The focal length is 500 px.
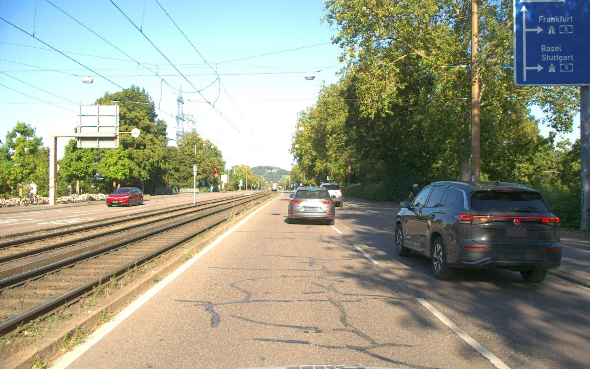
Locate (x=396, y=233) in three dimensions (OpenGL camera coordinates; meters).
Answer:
(3.27, -1.68, -16.83)

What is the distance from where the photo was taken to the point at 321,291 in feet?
23.8

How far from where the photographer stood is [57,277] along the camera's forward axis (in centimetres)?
938

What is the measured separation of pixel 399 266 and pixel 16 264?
7.71m

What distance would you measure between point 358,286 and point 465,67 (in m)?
20.3

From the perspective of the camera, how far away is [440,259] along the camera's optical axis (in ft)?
28.4

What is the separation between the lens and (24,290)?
8430 millimetres

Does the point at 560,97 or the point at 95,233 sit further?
the point at 560,97

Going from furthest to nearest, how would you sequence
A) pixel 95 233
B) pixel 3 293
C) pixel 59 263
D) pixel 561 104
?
pixel 561 104, pixel 95 233, pixel 59 263, pixel 3 293

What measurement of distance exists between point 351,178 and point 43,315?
71556 mm

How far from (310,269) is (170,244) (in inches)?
291

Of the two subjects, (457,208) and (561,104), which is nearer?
(457,208)

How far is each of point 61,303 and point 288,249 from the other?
6045 mm

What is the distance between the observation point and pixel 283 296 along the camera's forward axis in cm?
697

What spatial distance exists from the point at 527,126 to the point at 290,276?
3093cm

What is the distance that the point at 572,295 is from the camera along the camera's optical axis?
7510 mm

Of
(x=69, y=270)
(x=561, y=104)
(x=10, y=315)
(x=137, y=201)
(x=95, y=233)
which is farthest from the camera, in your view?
(x=137, y=201)

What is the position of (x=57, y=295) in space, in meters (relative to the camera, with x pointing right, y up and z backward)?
(-3.89, -1.74, -7.98)

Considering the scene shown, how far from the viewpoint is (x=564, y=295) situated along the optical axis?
7.49 metres

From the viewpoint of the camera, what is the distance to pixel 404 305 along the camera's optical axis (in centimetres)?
655

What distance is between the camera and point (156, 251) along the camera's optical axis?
1332 centimetres

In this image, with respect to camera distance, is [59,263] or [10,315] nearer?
[10,315]

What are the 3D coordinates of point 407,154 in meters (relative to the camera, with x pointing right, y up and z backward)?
(7.73, 1.85, -35.76)
